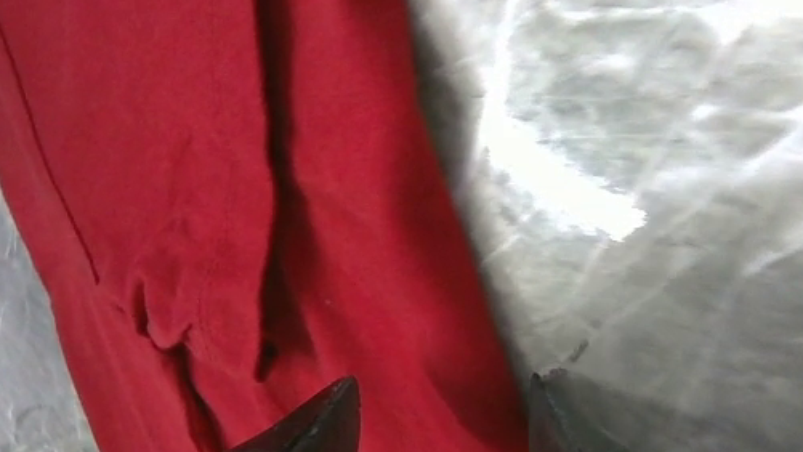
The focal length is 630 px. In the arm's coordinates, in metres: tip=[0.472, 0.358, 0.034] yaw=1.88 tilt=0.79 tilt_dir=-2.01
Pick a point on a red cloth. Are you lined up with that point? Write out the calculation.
Red cloth: pixel (193, 104)
Spot straight below the gripper: (449, 387)
Offset right in the picture ≈ -0.092 m
Offset up in the picture ≈ 0.062 m
Picture right, in the arm's axes = (cos(yaw), sin(yaw)) = (cos(1.88), sin(1.88)) = (-0.304, 0.953)
Picture up, in the arm's axes = (-sin(yaw), cos(yaw)) = (-0.953, -0.304)
Move = offset right * picture right + offset up * picture up = -0.092 * (-0.304, 0.953) + 0.062 * (-0.953, -0.304) = (-0.031, -0.107) m
New position = tip + move = (0.472, 0.358) + (-0.031, -0.107) = (0.441, 0.251) m
Distance to move = sqrt((-0.031)^2 + (-0.107)^2) = 0.111 m
Lined up (within 0.02 m)? 0.111 >= 0.02, so no
